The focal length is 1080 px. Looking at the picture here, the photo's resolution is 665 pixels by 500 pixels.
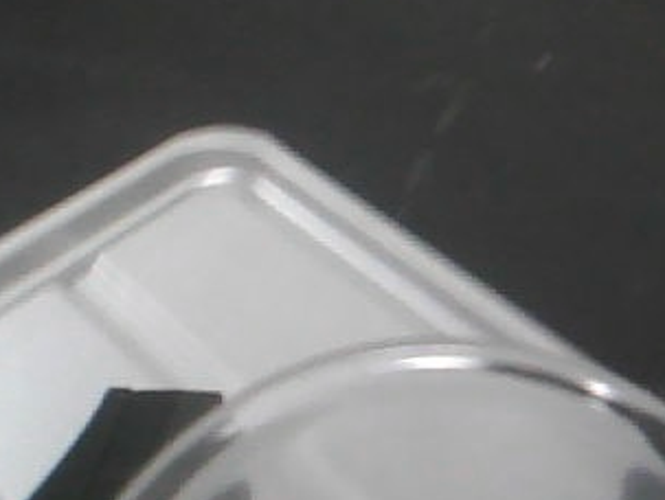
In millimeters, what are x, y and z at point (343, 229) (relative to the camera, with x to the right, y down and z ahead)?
(3, -5, 243)

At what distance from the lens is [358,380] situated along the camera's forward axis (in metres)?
0.11

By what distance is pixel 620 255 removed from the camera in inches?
9.47

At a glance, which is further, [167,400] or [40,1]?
[40,1]

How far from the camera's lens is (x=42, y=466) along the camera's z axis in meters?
0.21

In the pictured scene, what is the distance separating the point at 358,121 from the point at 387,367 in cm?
17.4

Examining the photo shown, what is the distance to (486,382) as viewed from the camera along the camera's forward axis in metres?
0.11

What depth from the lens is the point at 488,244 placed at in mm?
244

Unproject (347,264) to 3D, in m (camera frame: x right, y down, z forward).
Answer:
(0.003, 0.003, 0.239)

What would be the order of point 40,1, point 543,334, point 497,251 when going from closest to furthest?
point 543,334 < point 497,251 < point 40,1

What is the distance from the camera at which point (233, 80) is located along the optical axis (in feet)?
0.96

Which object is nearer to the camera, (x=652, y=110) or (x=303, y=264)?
(x=303, y=264)

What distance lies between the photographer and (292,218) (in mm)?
250

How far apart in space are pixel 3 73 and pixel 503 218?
14.2 centimetres

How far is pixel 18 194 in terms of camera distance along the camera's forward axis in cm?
26.6

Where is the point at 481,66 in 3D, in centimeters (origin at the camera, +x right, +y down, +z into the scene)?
(4.0, -5.0, 29.0)

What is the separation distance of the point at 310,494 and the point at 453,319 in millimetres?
125

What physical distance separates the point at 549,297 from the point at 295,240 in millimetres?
58

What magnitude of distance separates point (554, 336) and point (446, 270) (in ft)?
0.09

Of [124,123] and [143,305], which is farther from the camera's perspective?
[124,123]

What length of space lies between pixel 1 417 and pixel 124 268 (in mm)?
41

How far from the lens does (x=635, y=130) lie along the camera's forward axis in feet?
0.88

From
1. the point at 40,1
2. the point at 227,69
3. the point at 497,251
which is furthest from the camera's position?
the point at 40,1
